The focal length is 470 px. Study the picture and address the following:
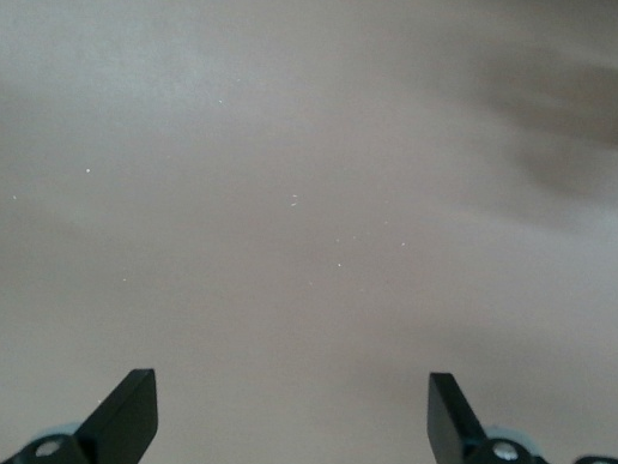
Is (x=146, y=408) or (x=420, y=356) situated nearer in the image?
(x=146, y=408)

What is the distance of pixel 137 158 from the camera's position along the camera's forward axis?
594 mm

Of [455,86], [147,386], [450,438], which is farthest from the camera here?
[455,86]

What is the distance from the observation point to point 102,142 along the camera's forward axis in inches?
23.35

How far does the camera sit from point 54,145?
0.597m

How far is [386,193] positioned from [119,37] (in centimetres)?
38.6

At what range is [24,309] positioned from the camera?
0.627 meters

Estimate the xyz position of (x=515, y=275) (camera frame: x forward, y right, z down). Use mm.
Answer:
(589, 267, 56)

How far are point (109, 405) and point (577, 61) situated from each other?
0.629 m

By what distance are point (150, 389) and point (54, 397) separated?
598 mm

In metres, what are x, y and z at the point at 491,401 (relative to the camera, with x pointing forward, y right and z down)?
(0.613, 0.243, 0.225)

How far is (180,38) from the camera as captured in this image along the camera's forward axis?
0.572 m

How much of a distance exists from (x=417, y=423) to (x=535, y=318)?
0.689ft

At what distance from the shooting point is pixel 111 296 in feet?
2.031

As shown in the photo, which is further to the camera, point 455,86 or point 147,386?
point 455,86

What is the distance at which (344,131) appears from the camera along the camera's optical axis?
0.576m

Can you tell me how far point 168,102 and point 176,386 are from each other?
37.2 centimetres

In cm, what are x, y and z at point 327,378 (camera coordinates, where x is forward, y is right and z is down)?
(61.9, 2.5, 19.3)

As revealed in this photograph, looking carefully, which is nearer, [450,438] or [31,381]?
[450,438]

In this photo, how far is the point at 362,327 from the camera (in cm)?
60.8

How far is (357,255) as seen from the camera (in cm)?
59.6

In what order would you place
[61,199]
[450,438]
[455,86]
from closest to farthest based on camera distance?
1. [450,438]
2. [455,86]
3. [61,199]

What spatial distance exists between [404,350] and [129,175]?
0.421 m
